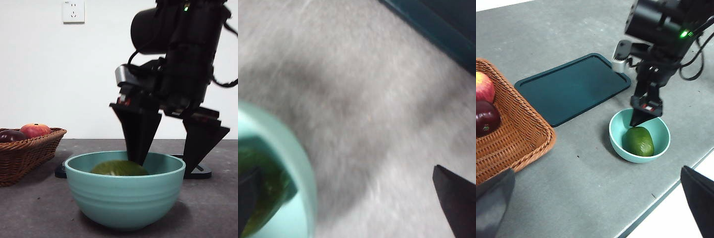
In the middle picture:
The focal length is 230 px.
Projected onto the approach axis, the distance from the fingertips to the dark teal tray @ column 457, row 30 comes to 3.1 cm.
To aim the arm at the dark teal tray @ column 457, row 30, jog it 5.8 cm right and 7.0 cm up.
